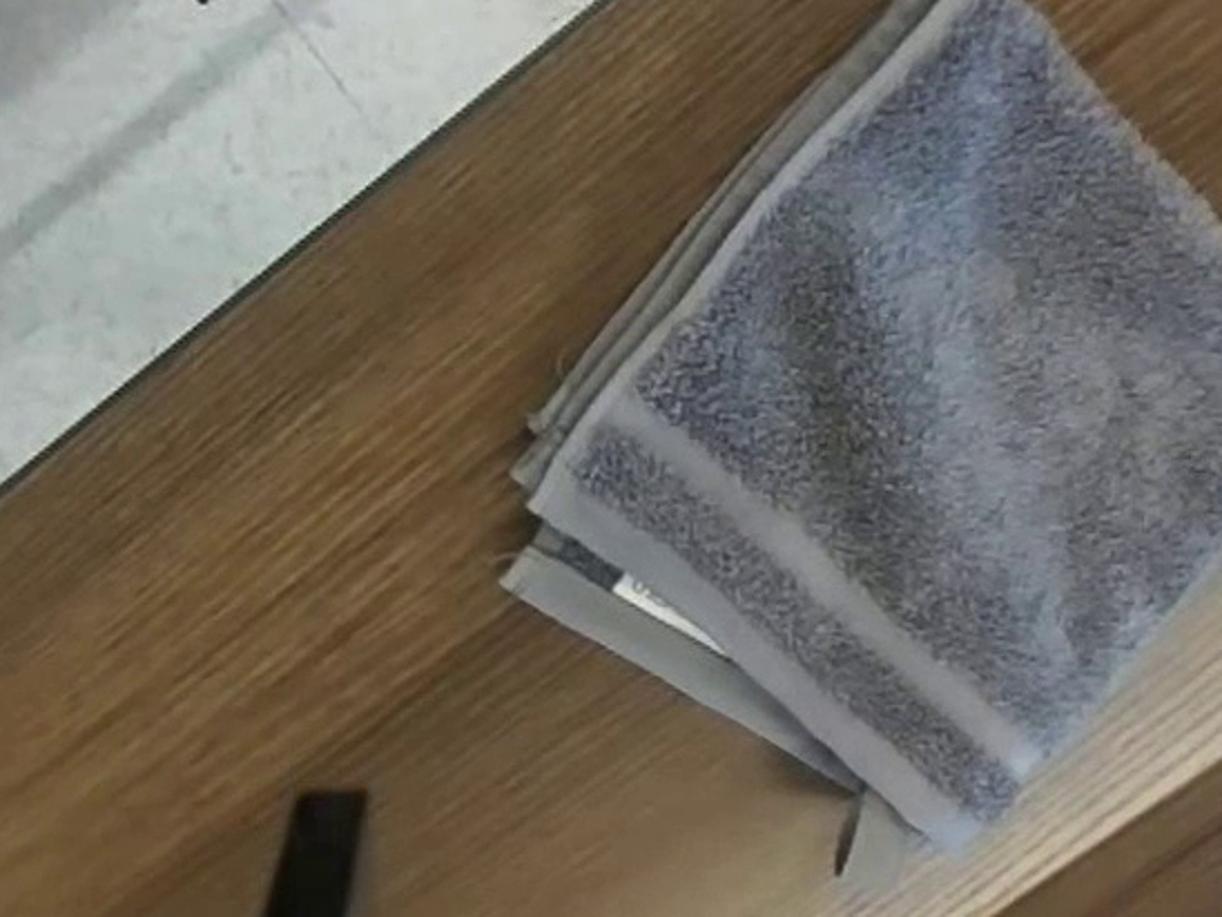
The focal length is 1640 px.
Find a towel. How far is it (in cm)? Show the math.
Pixel: (971, 369)
Edge pixels: (686, 693), (1167, 162)
Apparent span = sqrt((1167 - 686)**2 + (693 - 162)**2) = 716 px
Real span ~ 18.4 cm
Distance from the camera = focal length * real span / apparent span = 1640 * 18.4 / 716 = 42.1 cm
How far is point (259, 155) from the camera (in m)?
1.093
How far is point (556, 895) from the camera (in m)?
0.490
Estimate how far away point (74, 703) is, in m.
0.450
